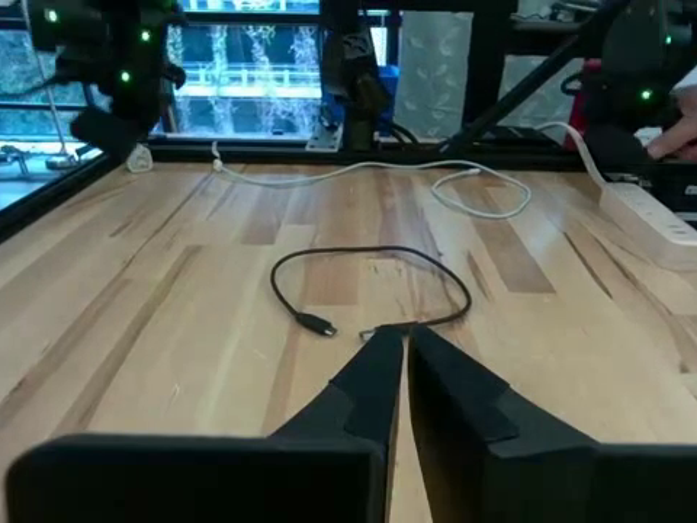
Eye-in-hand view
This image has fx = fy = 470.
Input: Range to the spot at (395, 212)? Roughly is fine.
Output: 0.58 meters
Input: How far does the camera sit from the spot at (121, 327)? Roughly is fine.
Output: 0.37 meters
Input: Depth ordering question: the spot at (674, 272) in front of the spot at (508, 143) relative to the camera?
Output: Yes
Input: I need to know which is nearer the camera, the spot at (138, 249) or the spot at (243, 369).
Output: The spot at (243, 369)
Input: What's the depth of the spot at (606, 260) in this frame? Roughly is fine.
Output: 0.48 meters
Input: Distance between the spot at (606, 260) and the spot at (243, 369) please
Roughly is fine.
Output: 0.38 meters
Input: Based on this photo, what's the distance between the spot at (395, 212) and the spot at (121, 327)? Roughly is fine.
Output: 0.34 meters
